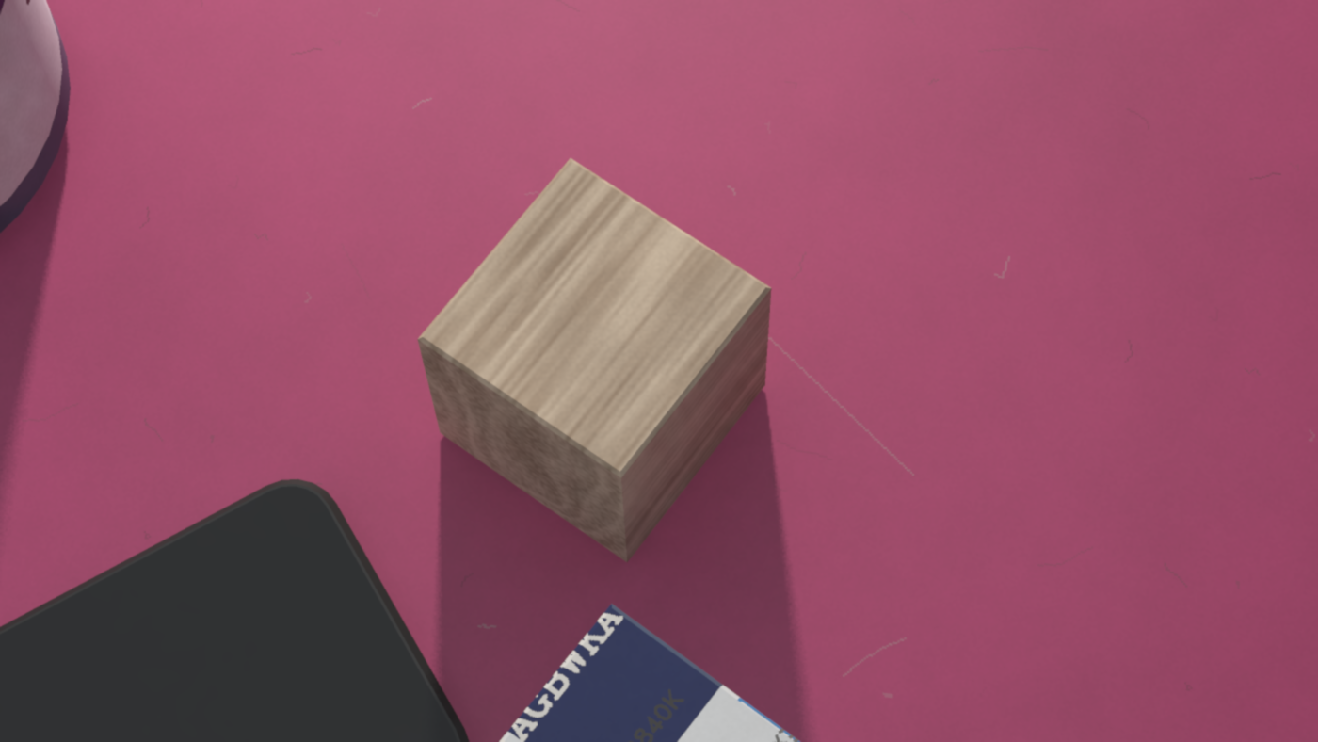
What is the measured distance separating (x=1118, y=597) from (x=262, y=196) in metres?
0.181

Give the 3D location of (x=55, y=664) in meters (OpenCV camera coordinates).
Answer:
(-0.107, 0.052, 0.448)

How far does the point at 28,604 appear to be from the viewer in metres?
0.461

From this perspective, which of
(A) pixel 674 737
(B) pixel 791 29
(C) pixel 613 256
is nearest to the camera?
(A) pixel 674 737

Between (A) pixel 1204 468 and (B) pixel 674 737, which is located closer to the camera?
(B) pixel 674 737

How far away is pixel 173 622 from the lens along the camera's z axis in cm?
45.1

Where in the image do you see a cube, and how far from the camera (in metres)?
[598,358], 0.432 metres

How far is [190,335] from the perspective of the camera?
0.482 metres

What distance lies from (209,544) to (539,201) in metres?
0.087

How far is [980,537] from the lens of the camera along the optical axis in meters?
0.464

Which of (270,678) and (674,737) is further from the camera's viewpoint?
(270,678)

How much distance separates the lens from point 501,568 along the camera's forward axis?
463 millimetres

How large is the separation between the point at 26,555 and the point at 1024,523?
0.183m

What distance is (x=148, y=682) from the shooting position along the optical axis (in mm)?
446

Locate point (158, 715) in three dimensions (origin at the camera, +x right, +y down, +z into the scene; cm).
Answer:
(-8.8, 6.0, 44.4)

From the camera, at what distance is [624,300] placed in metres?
0.436

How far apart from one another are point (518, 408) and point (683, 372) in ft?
0.094

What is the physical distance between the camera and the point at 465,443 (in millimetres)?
467
